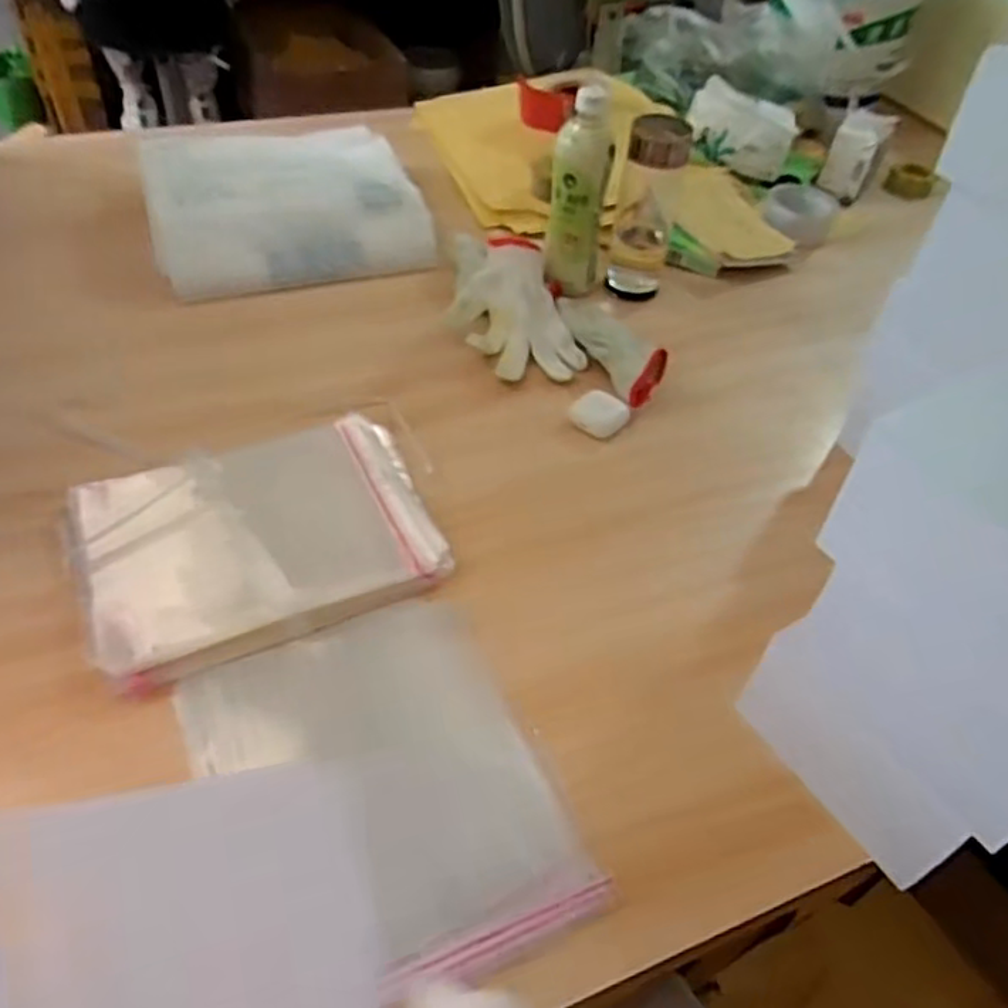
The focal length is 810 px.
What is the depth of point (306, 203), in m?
0.935
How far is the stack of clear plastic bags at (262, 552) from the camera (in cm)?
64.3
